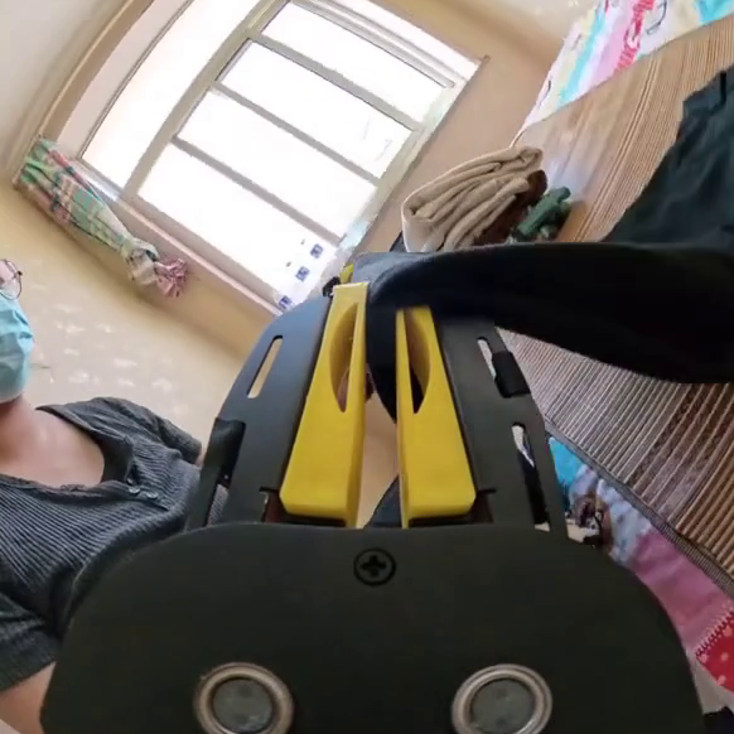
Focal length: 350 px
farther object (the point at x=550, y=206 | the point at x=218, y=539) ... point at x=550, y=206
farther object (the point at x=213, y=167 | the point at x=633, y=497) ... point at x=213, y=167
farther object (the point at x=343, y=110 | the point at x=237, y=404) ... point at x=343, y=110
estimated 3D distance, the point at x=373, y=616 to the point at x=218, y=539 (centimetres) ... 2.7
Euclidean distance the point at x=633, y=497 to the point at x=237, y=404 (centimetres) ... 32.6
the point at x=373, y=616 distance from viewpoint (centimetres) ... 4.6
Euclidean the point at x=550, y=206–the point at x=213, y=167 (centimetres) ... 178.1
